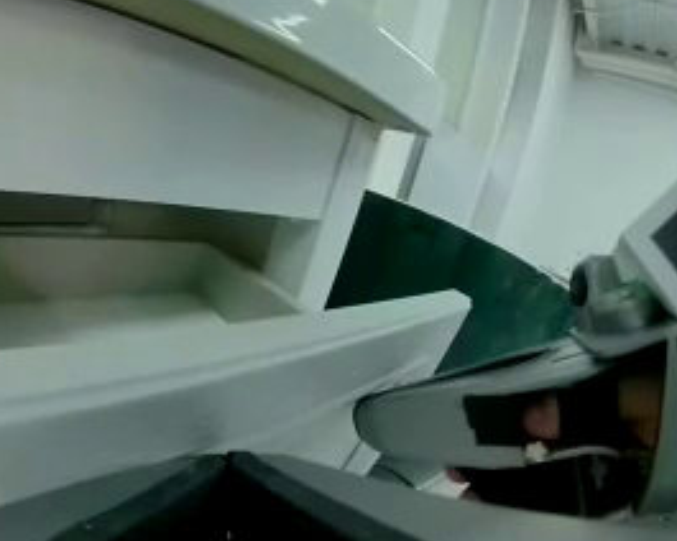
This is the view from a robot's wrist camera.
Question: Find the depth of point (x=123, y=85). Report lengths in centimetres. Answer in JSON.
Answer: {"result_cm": 14.9}

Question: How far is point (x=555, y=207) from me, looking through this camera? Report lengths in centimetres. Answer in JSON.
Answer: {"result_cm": 382.4}

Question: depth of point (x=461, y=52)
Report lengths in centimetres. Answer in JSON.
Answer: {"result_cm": 187.0}

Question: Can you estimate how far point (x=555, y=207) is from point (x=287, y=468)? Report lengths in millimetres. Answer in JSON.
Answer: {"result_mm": 4383}

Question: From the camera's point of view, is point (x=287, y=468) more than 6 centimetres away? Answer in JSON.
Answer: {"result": true}

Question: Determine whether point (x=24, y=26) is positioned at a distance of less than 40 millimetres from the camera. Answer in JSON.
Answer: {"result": false}

